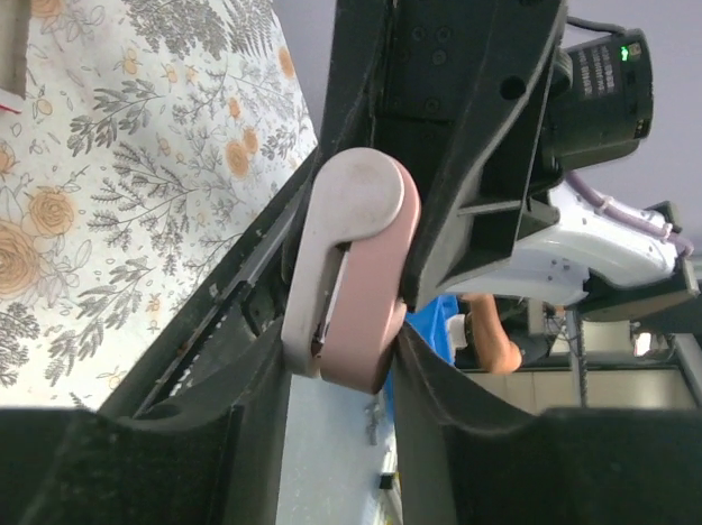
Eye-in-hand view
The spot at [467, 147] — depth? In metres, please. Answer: 0.133 m
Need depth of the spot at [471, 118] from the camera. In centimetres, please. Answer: 13.9 cm
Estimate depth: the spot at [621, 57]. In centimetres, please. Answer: 21.4 cm
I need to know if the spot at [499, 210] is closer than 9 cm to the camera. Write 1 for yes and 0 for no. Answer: 0
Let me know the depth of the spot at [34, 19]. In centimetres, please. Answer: 26.4 cm
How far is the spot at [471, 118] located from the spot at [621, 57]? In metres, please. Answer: 0.134 m
